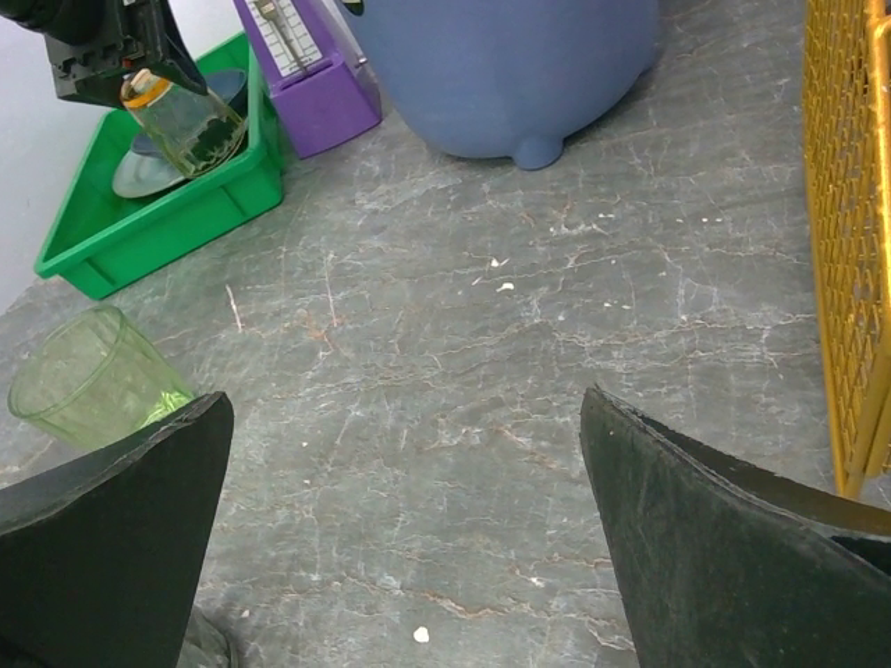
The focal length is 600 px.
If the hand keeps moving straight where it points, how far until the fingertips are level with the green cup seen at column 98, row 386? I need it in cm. ~11.0cm.
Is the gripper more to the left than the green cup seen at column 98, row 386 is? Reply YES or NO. NO.
